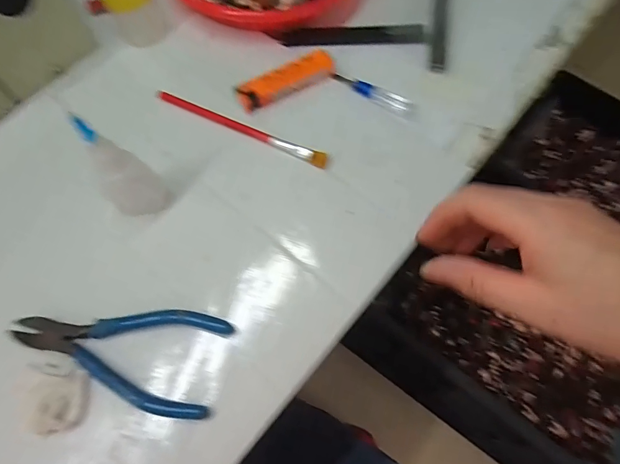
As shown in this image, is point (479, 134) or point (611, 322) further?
point (479, 134)

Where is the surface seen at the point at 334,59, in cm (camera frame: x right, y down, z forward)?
(2.0, -13.9, 32.6)

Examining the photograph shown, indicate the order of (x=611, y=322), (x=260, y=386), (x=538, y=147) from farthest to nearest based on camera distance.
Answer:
(x=538, y=147) > (x=260, y=386) > (x=611, y=322)

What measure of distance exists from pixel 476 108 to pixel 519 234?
0.516 ft

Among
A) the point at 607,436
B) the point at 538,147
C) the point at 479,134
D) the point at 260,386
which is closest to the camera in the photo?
the point at 260,386

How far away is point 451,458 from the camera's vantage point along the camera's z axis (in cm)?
84.9

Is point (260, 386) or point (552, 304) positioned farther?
point (260, 386)

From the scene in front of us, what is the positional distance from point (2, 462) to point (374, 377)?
79.0 cm

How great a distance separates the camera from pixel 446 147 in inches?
12.22

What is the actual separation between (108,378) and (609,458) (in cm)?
80.3

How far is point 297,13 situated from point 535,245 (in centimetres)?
25.3

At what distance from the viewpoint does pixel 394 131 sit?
1.040 feet

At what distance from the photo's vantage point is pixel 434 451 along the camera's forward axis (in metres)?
0.864

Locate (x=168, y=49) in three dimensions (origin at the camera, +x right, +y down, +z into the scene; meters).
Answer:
(-0.116, -0.149, 0.329)

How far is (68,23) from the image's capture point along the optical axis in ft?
1.058

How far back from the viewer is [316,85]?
320 millimetres

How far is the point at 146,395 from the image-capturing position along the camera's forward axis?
22.9 cm

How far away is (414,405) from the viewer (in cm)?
90.3

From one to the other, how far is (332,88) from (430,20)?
11.8 centimetres

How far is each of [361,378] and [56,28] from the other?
857 mm

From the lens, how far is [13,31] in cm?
28.4

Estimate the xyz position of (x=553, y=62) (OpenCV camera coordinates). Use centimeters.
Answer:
(20.9, -14.6, 34.6)

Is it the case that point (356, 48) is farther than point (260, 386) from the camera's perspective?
Yes
